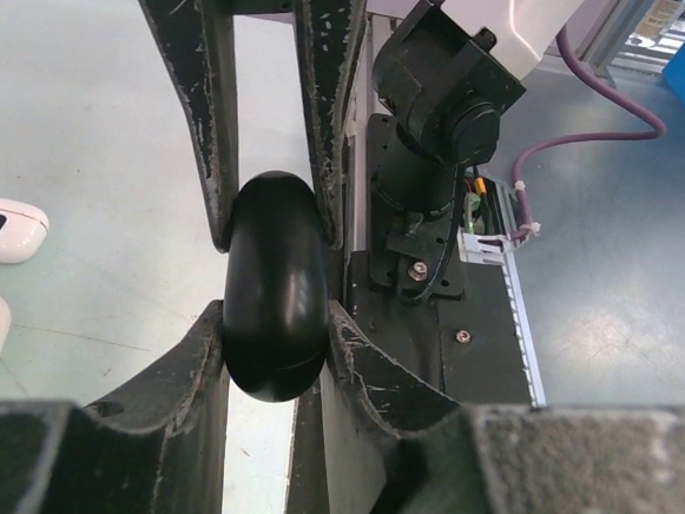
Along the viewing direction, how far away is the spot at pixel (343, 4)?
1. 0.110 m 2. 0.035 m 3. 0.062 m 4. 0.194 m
1. 0.110 m
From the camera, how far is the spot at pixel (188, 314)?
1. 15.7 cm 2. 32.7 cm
2. 32.7 cm
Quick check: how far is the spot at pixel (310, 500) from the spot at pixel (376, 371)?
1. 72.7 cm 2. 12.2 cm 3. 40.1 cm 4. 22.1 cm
4. 22.1 cm
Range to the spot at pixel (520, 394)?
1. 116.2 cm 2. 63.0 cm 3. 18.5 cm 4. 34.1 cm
4. 34.1 cm
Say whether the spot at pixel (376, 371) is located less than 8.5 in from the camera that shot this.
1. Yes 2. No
1. Yes
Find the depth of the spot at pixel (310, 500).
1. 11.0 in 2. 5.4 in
1. 11.0 in
